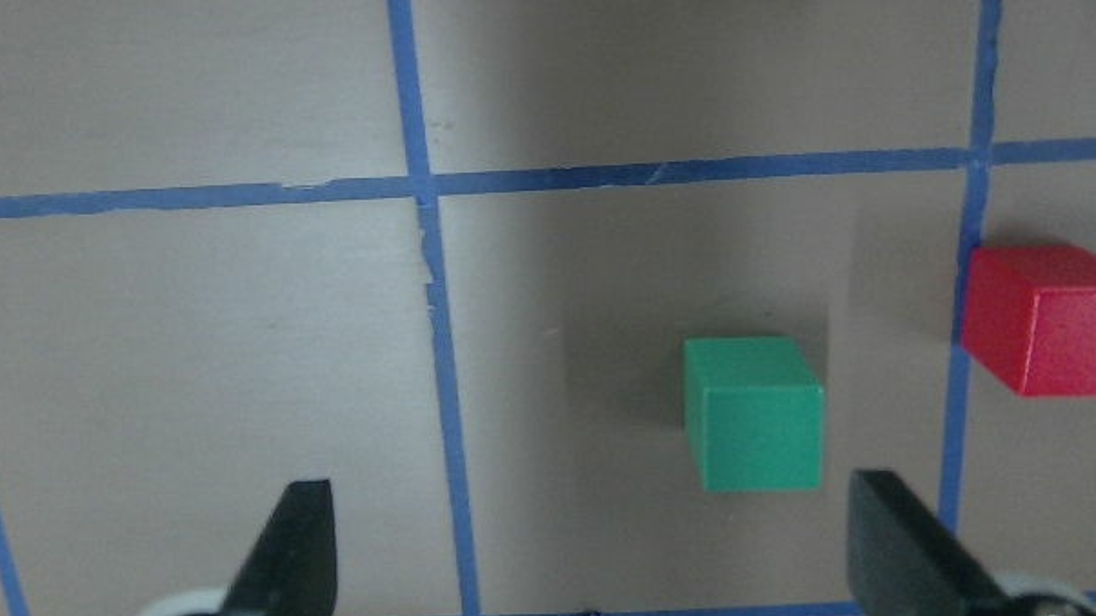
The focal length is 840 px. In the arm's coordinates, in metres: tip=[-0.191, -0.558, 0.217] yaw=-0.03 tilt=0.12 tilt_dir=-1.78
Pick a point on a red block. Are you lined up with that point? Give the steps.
Red block: pixel (1029, 326)
Where the gripper would land: (560, 207)
Gap right in the image ≈ 0.184 m
Gap up in the image ≈ -0.039 m
Image right, in the arm's axes = (cos(yaw), sin(yaw)) = (cos(-0.03), sin(-0.03)) = (1.000, -0.030)
Image up, in the arm's axes = (-sin(yaw), cos(yaw)) = (0.030, 1.000)
Move = gap right × image right + gap up × image up = 0.184 × (1.000, -0.030) + (-0.039) × (0.030, 1.000) = (0.183, -0.045) m
Goal = tip + move = (-0.191, -0.558) + (0.183, -0.045) = (-0.008, -0.603) m
Length of the move = √(0.183² + (-0.045)²) = 0.188 m
Lined up (within 0.02 m)? 0.188 ≥ 0.02, so no
